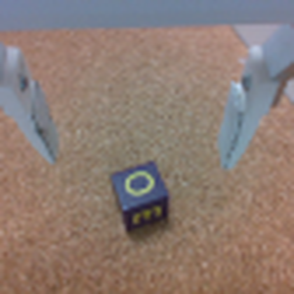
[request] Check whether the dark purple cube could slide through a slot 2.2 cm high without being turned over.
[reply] No.
